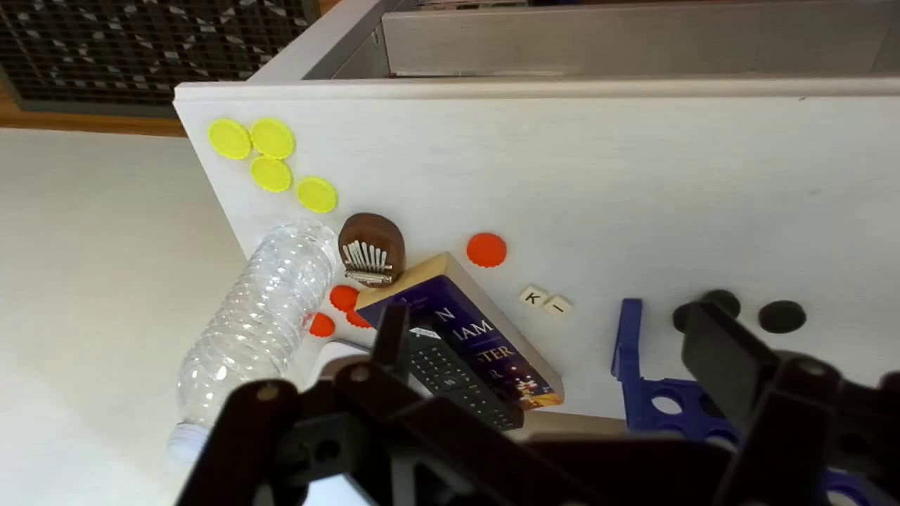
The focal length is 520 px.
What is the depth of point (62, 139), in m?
1.139
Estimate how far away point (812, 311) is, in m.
0.398
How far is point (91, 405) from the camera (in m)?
0.641
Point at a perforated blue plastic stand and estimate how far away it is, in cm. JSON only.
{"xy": [701, 424], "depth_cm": 38.8}
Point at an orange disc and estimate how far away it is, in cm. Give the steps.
Pixel: (486, 250)
Opposite edges: (466, 250), (506, 250)
Span in pixels = 506 − 466 = 40 px
Actual span ≈ 3.3 cm
Depth = focal length × actual span / span in pixels = 520 × 3.3 / 40 = 42.9 cm
